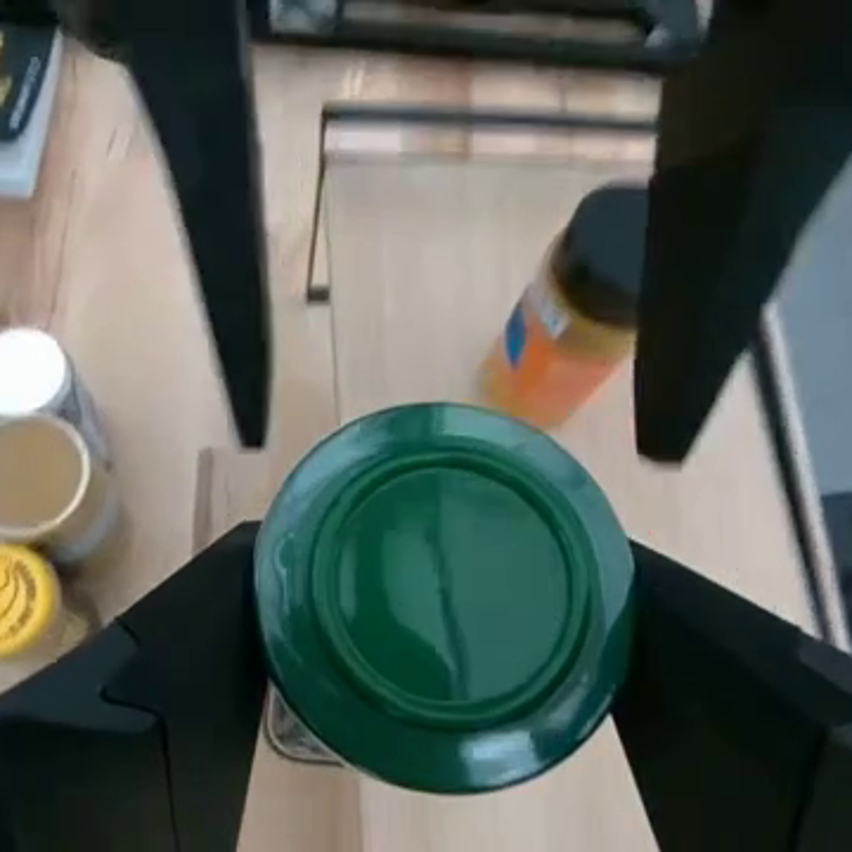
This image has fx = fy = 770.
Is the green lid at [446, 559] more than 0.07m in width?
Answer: No.
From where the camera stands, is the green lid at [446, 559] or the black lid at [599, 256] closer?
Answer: green lid
